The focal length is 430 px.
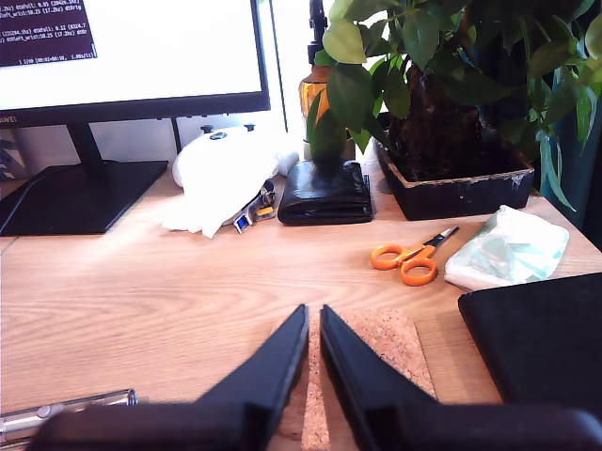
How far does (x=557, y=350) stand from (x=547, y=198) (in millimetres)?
239

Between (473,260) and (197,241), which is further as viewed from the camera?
(197,241)

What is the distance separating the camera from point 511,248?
0.990ft

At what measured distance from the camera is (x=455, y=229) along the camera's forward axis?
38.1 centimetres

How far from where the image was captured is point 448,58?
1.163 feet

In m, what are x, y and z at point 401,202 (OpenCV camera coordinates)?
(0.092, -0.023, 0.419)

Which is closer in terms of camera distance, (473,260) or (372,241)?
(473,260)

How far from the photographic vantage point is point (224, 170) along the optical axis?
440 mm

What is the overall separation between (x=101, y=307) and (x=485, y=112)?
431mm

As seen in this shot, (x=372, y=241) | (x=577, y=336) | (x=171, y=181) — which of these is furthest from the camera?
(x=171, y=181)

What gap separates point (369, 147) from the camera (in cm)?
56.7

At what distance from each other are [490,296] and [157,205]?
368mm

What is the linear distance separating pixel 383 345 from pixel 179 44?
302 mm

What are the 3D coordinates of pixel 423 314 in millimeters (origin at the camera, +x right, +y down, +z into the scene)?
(81, 62, 297)

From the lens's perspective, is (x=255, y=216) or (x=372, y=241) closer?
(x=372, y=241)

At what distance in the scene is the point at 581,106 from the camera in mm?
365

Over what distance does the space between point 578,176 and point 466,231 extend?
18.3 centimetres

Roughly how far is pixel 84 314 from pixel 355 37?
1.019ft

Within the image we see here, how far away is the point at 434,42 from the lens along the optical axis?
0.309 metres

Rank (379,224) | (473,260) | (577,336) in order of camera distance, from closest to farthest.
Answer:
(577,336), (473,260), (379,224)

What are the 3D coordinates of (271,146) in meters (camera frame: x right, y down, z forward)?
(-0.039, -0.089, 0.477)

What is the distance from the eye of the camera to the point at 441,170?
0.453m

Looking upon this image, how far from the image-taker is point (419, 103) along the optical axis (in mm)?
427
